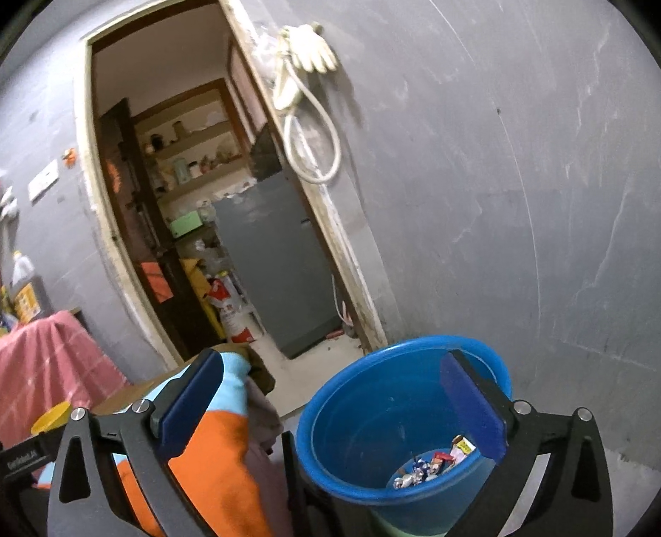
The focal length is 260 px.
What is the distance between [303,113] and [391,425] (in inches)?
36.29

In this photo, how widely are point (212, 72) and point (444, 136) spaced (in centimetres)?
221.7

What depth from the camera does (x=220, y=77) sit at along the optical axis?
1.650 metres

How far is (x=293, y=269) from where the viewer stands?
1.228m

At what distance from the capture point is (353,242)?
905 mm

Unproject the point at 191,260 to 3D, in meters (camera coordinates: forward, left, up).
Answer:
(1.549, 0.912, 0.059)

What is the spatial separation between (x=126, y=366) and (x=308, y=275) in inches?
35.54

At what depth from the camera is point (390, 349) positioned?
40.0 centimetres

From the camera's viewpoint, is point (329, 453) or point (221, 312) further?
point (221, 312)

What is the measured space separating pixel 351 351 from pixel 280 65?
1.161 meters

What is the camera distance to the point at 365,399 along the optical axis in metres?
0.390

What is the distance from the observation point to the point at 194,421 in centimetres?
7.6

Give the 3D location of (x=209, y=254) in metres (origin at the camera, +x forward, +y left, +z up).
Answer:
(1.637, 0.821, 0.100)

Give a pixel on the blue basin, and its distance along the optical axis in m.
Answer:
(352, 425), 0.369 m

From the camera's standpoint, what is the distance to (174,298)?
141.0 cm

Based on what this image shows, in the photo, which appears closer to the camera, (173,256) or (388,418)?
(388,418)

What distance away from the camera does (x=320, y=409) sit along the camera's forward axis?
0.333 metres

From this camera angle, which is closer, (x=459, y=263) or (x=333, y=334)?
(x=459, y=263)
